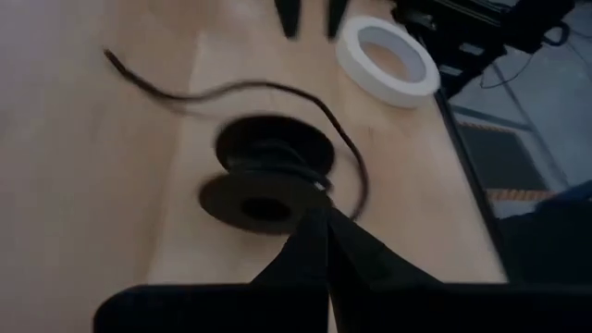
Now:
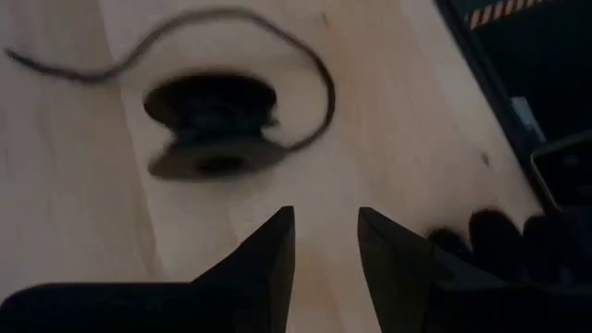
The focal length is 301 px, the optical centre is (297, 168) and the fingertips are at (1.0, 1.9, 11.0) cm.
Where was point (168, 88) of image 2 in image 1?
[250, 121]
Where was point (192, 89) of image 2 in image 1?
[269, 131]
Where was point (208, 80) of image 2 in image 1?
[291, 125]
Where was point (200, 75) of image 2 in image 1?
[286, 118]
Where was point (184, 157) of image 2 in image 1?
[241, 185]
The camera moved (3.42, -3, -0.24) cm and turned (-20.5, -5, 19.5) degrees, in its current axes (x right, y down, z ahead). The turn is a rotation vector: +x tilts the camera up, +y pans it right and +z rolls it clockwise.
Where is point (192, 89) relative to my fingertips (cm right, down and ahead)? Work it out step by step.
Same point in image 1: (269, 131)
Lens distortion: small
Without the rotation = (269, 131) rotated by (20.5, 5, -19.5) degrees = (262, 23)
Shift in x = 262 - 192 = 70 px
Pixels from centre = 262 - 297 = -35 px
Depth = (focal length * move right - pixels from centre * move ahead) / shift = (301 * 3.42 - (-35) * (-0.24)) / 70 = (1029.42 - 8.4) / 70 = 1021.02 / 70 = 14.6 cm
Right of the camera = (x - centre x) * depth / focal length = (192 - 297) * 14.6 / 301 = -5.1 cm
Down from the camera = (y - centre y) * depth / focal length = (89 - 168) * 14.6 / 301 = -3.8 cm
From the fingertips = (right, down, depth) - fingertips = (-5.1, -3.8, 14.6) - (1.0, 1.9, 11.0) = (-6.1, -5.7, 3.6) cm
Would closing now pinch that exact spot? no
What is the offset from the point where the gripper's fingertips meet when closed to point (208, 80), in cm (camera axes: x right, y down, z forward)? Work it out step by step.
Same point in image 1: (291, 125)
Lens distortion: small
Without the rotation = (291, 125) rotated by (20.5, 5, -19.5) degrees = (282, 7)
Shift in x = 282 - 208 = 74 px
Pixels from centre = 282 - 297 = -15 px
Depth = (focal length * move right - pixels from centre * move ahead) / shift = (301 * 3.42 - (-15) * (-0.24)) / 74 = (1029.42 - 3.6) / 74 = 1025.82 / 74 = 13.9 cm
Right of the camera = (x - centre x) * depth / focal length = (208 - 297) * 13.9 / 301 = -4.1 cm
Down from the camera = (y - centre y) * depth / focal length = (80 - 168) * 13.9 / 301 = -4.1 cm
From the fingertips = (right, down, depth) - fingertips = (-4.1, -4.1, 13.9) - (1.0, 1.9, 11.0) = (-5.1, -6.0, 2.9) cm
Would closing now pinch that exact spot? no
